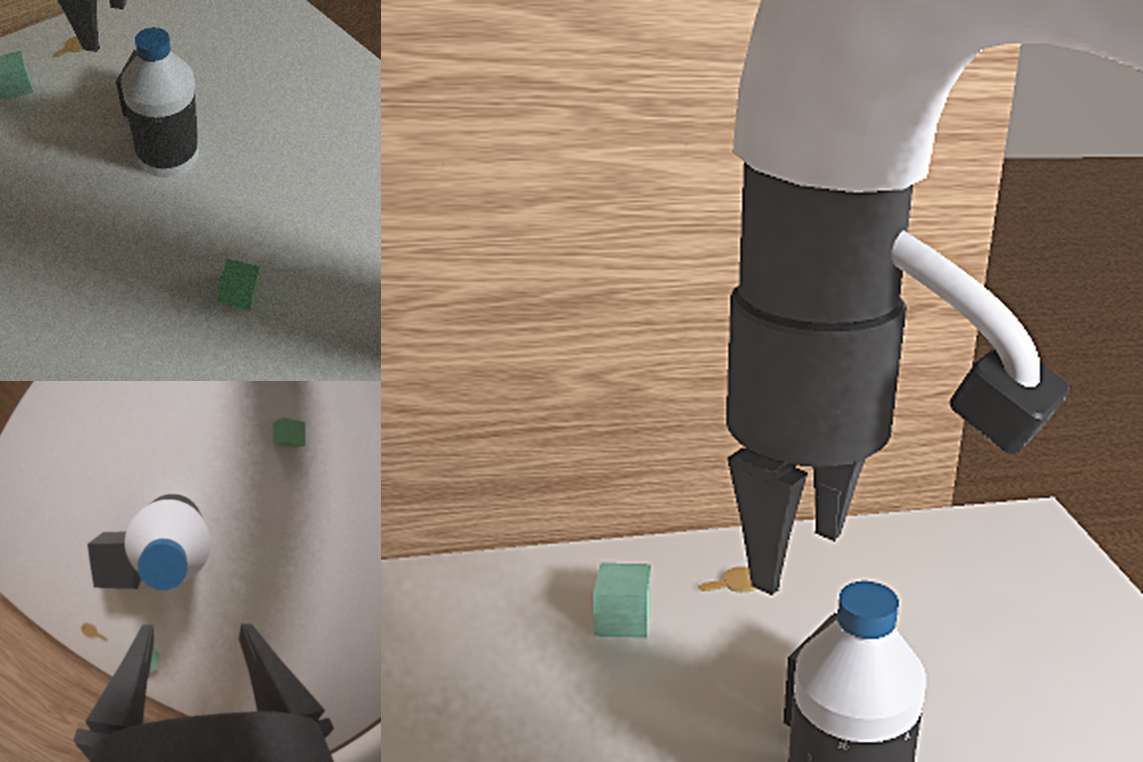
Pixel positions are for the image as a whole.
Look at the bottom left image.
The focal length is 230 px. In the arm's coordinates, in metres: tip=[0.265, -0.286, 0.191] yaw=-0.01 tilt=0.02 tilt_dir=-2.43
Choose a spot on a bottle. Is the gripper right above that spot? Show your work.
Bottle: pixel (165, 553)
Where the gripper would land: (189, 543)
Offset right in the picture ≈ -0.019 m
Offset up in the picture ≈ 0.040 m, ignoring height (the point only appears below the landing spot because of the viewpoint)
Picture right, in the arm's axes = (cos(yaw), sin(yaw)) = (cos(-0.01), sin(-0.01)) = (1.000, -0.010)
Picture up, in the arm's axes = (-sin(yaw), cos(yaw)) = (0.010, 1.000)
Move = offset right * picture right + offset up * picture up = -0.019 * (1.000, -0.010) + 0.040 * (0.010, 1.000) = (-0.019, 0.040) m
New position = tip + move = (0.265, -0.286) + (-0.019, 0.040) = (0.246, -0.246) m
Length of the move = sqrt((-0.019)^2 + 0.040^2) = 0.044 m
Lined up (within 0.02 m)? 0.044 >= 0.02, so no
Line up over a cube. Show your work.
Cube: pixel (111, 563)
Where the gripper would land: (189, 543)
Offset right in the picture ≈ -0.086 m
Offset up in the picture ≈ -0.006 m
Picture right, in the arm's axes = (cos(yaw), sin(yaw)) = (cos(-0.01), sin(-0.01)) = (1.000, -0.010)
Picture up, in the arm's axes = (-sin(yaw), cos(yaw)) = (0.010, 1.000)
Move = offset right * picture right + offset up * picture up = -0.086 * (1.000, -0.010) + (-0.006) * (0.010, 1.000) = (-0.086, -0.005) m
New position = tip + move = (0.265, -0.286) + (-0.086, -0.005) = (0.179, -0.291) m
Length of the move = sqrt((-0.086)^2 + (-0.005)^2) = 0.086 m
Lined up before moving (within 0.02 m)? 0.086 >= 0.02, so no
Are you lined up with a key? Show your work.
Key: pixel (91, 631)
Where the gripper would land: (189, 543)
Offset right in the picture ≈ -0.156 m
Offset up in the picture ≈ -0.146 m
Picture right, in the arm's axes = (cos(yaw), sin(yaw)) = (cos(-0.01), sin(-0.01)) = (1.000, -0.010)
Picture up, in the arm's axes = (-sin(yaw), cos(yaw)) = (0.010, 1.000)
Move = offset right * picture right + offset up * picture up = -0.156 * (1.000, -0.010) + (-0.146) * (0.010, 1.000) = (-0.157, -0.144) m
New position = tip + move = (0.265, -0.286) + (-0.157, -0.144) = (0.108, -0.430) m
Length of the move = sqrt((-0.157)^2 + (-0.144)^2) = 0.213 m
Lined up (within 0.02 m)? 0.213 >= 0.02, so no
